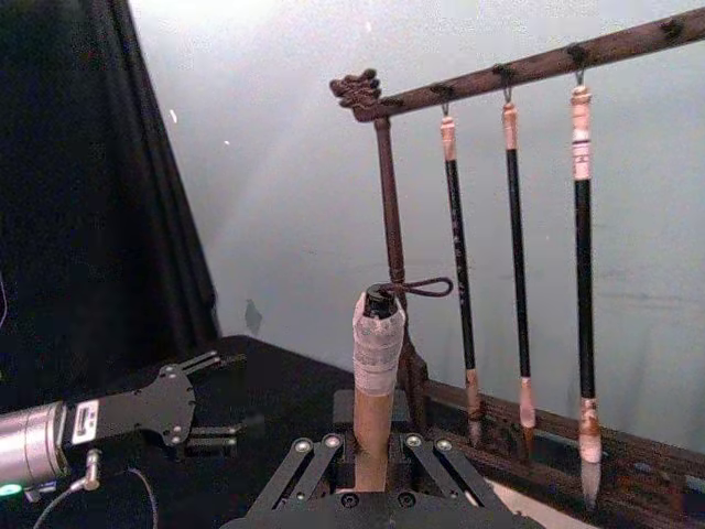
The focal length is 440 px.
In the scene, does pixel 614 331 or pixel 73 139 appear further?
pixel 73 139

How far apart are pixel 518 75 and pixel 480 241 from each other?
21.1cm

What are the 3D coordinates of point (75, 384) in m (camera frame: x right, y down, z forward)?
(-0.545, 0.237, 0.853)

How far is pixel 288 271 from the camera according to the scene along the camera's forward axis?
2.350ft

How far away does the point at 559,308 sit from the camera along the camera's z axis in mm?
403

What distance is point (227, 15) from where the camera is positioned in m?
0.644

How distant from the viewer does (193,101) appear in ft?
2.578

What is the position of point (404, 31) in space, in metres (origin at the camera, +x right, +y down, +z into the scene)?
(0.056, -0.238, 0.440)

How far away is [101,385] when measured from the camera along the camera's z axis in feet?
2.705

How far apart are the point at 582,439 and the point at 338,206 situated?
0.399 meters

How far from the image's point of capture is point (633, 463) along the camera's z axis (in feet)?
0.896

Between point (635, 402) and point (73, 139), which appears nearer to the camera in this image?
point (635, 402)

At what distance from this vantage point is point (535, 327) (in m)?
0.425

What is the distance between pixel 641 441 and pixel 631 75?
0.255 metres

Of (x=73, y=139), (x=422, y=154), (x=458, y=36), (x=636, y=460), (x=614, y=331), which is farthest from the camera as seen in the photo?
(x=73, y=139)

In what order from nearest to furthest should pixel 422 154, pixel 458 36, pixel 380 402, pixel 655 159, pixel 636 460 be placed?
pixel 380 402 → pixel 636 460 → pixel 655 159 → pixel 458 36 → pixel 422 154

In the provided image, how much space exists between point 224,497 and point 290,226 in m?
0.383

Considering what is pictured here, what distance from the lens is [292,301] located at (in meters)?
0.732

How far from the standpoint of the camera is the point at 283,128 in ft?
2.048

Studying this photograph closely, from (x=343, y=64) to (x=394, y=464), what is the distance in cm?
48.3

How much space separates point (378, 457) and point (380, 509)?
47 mm

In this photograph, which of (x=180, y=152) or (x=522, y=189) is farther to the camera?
(x=180, y=152)

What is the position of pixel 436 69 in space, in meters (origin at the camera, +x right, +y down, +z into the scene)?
(0.086, -0.193, 0.427)
